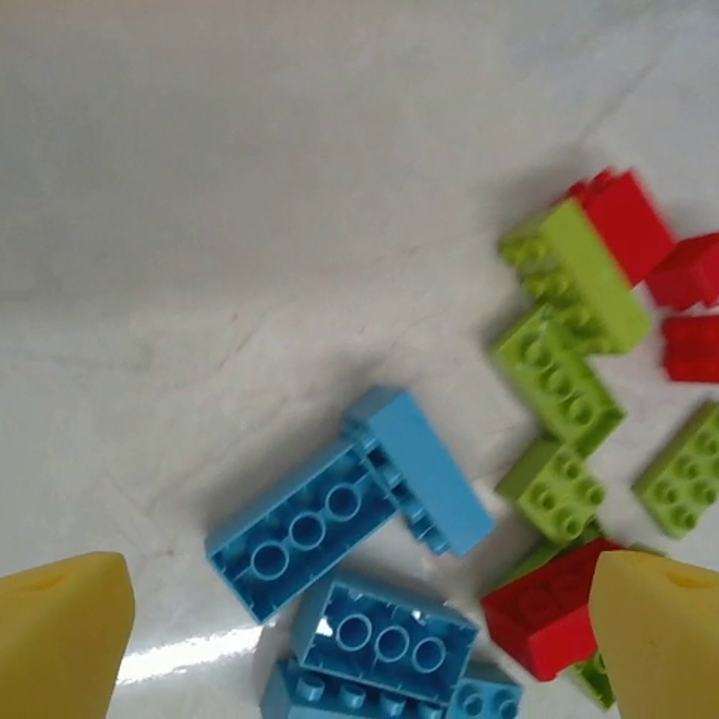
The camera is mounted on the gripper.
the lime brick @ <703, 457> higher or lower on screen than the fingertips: higher
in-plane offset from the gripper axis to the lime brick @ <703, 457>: right 0.162 m, down 0.088 m
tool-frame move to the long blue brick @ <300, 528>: left 0.021 m, down 0.072 m, forward 0.093 m
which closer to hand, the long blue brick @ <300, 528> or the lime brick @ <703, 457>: long blue brick
